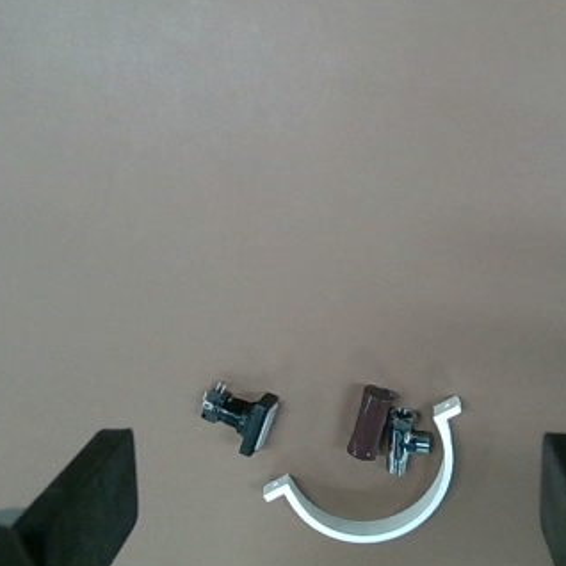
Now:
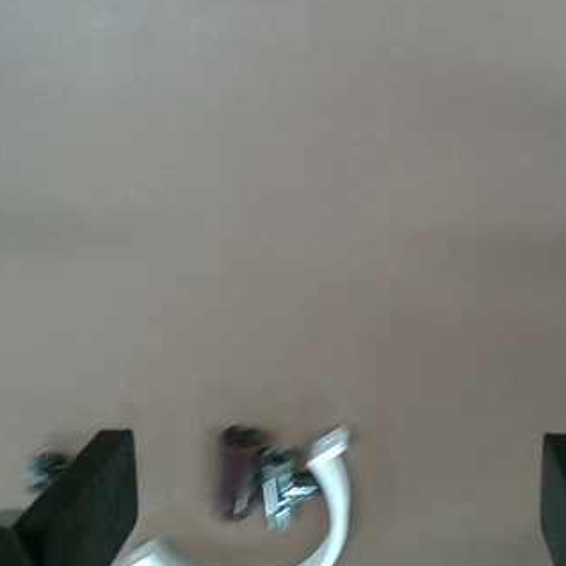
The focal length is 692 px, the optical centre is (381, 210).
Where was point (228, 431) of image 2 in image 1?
[368, 387]
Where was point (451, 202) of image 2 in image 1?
[564, 227]
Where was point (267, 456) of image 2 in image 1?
[396, 412]
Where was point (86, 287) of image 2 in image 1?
[277, 259]
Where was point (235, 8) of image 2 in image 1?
[429, 65]
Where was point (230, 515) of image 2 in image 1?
[363, 456]
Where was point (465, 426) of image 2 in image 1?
[552, 407]
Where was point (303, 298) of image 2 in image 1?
[442, 287]
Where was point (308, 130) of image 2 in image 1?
[467, 160]
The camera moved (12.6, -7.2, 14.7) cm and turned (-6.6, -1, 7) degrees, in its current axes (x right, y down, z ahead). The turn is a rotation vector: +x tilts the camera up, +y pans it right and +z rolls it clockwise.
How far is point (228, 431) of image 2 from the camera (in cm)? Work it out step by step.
Match in image 1: (368, 387)
Lens distortion: small
With the camera's turn undone = (368, 387) rotated by (6.6, 1, -7) degrees = (397, 304)
Parallax in x = 397 − 228 = 169 px
Pixels from centre = 397 − 381 = 16 px
Depth = (focal length × move right − pixels from centre × move ahead) / parallax = (692 × 12.6 − 16 × 14.7) / 169 = (8719.2 − 235.2) / 169 = 8484 / 169 = 50.2 cm
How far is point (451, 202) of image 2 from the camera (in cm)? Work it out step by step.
Match in image 1: (564, 227)
Lens distortion: small
With the camera's turn undone = (564, 227) rotated by (6.6, 1, -7) degrees = (574, 124)
Parallax in x = 574 − 451 = 123 px
Pixels from centre = 574 − 381 = 193 px
Depth = (focal length × move right − pixels from centre × move ahead) / parallax = (692 × 12.6 − 193 × 14.7) / 123 = (8719.2 − 2837.1) / 123 = 5882.1 / 123 = 47.8 cm
